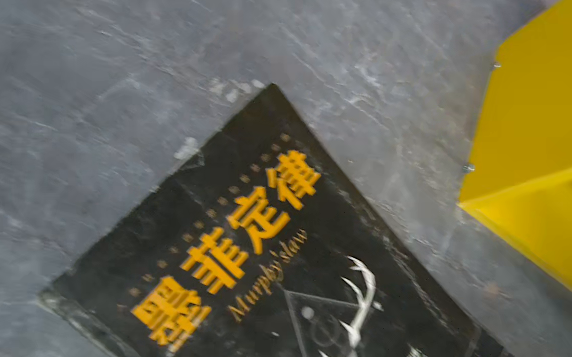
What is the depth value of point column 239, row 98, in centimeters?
25.0 cm from the camera.
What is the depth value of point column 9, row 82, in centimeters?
20.7 cm from the camera.
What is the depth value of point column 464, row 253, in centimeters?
27.9 cm from the camera.
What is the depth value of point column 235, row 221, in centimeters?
18.6 cm from the camera.
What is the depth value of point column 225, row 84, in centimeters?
25.0 cm from the camera.
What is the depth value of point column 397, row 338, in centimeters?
20.2 cm from the camera.
